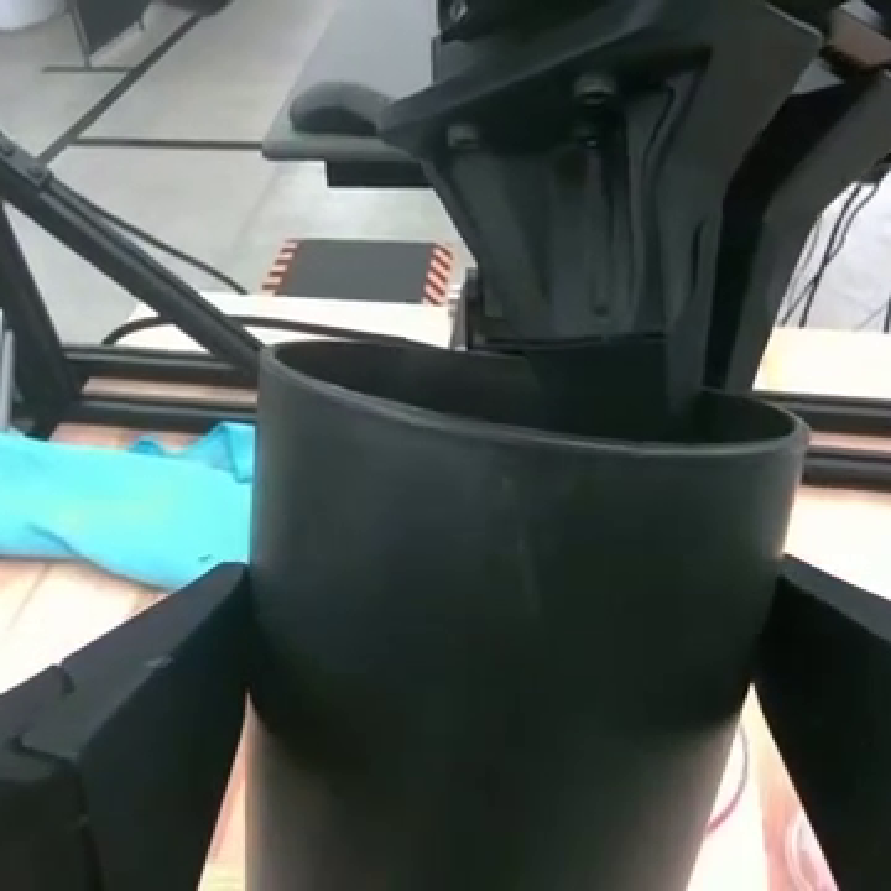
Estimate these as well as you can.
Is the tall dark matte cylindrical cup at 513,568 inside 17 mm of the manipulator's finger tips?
no
